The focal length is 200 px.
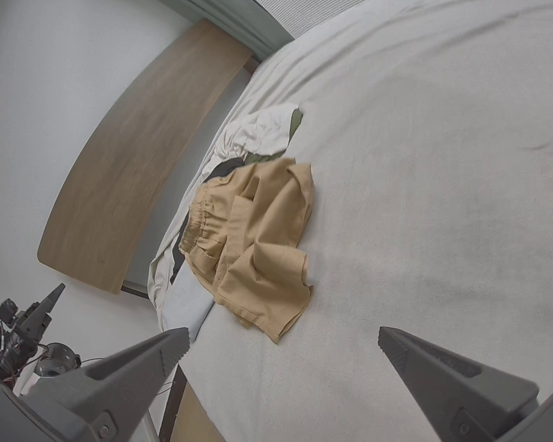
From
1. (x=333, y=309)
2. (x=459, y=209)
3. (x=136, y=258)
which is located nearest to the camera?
(x=459, y=209)

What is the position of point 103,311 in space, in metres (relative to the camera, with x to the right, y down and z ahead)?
(-0.812, 0.411, 0.734)

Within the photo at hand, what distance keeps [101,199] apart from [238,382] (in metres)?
0.857

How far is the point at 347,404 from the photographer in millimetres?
139

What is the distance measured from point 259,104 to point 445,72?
58.2 cm

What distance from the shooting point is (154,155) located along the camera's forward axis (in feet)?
2.637

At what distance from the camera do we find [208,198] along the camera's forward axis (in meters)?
0.357

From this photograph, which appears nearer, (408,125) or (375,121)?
(408,125)

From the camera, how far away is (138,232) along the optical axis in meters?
0.770

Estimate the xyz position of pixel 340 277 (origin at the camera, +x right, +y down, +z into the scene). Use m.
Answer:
(0.069, 0.061, 0.210)

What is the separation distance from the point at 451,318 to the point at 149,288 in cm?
89.8

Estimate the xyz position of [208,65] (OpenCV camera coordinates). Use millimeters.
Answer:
(-370, -832, 918)

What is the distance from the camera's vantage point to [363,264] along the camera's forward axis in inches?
7.75

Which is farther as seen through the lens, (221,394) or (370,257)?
(221,394)

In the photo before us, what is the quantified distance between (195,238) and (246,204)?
118 mm

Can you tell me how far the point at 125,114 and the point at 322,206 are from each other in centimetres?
95.7

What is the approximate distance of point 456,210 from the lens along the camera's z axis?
0.148 meters

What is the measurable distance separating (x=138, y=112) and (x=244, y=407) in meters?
1.071

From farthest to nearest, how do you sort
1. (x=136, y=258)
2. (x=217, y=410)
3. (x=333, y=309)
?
1. (x=136, y=258)
2. (x=217, y=410)
3. (x=333, y=309)

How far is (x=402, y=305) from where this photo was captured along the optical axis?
0.152 metres

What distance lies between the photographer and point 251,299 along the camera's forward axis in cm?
26.1

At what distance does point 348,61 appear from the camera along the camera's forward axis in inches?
15.30

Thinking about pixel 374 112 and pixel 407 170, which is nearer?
pixel 407 170
